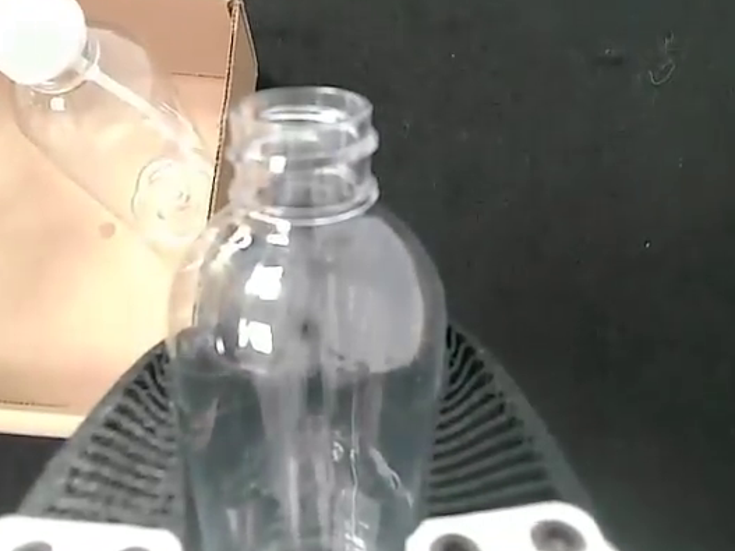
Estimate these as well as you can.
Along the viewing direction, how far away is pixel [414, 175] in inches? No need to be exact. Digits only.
10
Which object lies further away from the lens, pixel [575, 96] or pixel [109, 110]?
pixel [575, 96]
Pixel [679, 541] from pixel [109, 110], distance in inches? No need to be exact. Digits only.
9
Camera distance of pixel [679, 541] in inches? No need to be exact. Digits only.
9
